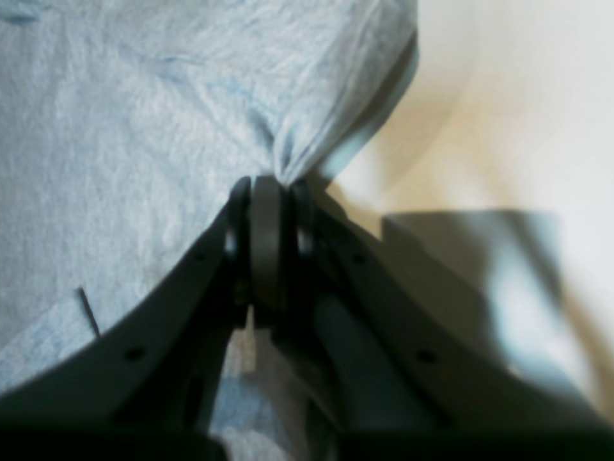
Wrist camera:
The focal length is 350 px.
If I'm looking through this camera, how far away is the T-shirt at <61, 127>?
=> ~16.7 centimeters
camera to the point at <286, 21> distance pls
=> ~11.7 centimeters
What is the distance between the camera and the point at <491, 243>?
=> ~10.0 centimeters
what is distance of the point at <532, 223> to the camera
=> ~9.5 centimeters
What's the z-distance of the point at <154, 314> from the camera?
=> ~6.5 centimeters
